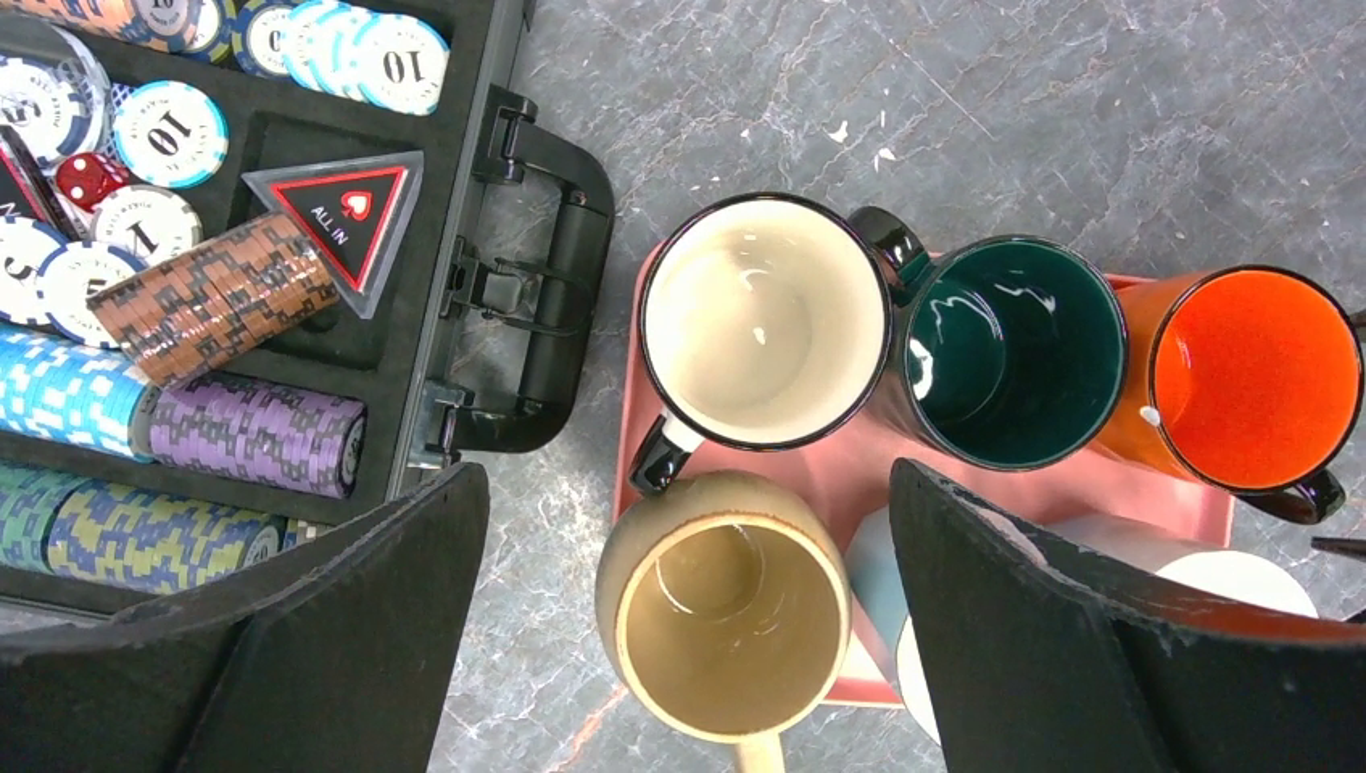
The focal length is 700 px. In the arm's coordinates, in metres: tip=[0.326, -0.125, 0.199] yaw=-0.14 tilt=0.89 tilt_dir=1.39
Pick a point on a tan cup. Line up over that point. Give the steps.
Tan cup: at (724, 583)
Where the gripper would land: (673, 442)
Offset right in the picture ~ 0.025 m
Offset up in the picture ~ -0.072 m
Picture right, in the arm's axes = (cos(yaw), sin(yaw)) = (cos(-0.14), sin(-0.14)) = (0.990, -0.140)
Picture up, in the arm's axes = (-sin(yaw), cos(yaw)) = (0.140, 0.990)
Move = offset right * picture right + offset up * picture up = 0.025 * (0.990, -0.140) + (-0.072) * (0.140, 0.990) = (0.015, -0.075) m
Target = tip + move = (0.326, -0.125) + (0.015, -0.075) = (0.341, -0.200) m
Distance to move = sqrt(0.015**2 + (-0.075)**2) = 0.076 m
Already lined up (within 0.02 m)? 0.076 >= 0.02, so no
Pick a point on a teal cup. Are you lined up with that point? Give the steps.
Teal cup: at (1002, 377)
Where the gripper would land: (673, 442)
Offset right in the picture ~ 0.159 m
Offset up in the picture ~ 0.024 m
Picture right, in the arm's axes = (cos(yaw), sin(yaw)) = (cos(-0.14), sin(-0.14)) = (0.990, -0.140)
Picture up, in the arm's axes = (-sin(yaw), cos(yaw)) = (0.140, 0.990)
Move = offset right * picture right + offset up * picture up = 0.159 * (0.990, -0.140) + 0.024 * (0.140, 0.990) = (0.161, 0.001) m
Target = tip + move = (0.326, -0.125) + (0.161, 0.001) = (0.487, -0.124) m
Distance to move = sqrt(0.161**2 + 0.001**2) = 0.161 m
Lined up (within 0.02 m)? 0.161 >= 0.02, so no
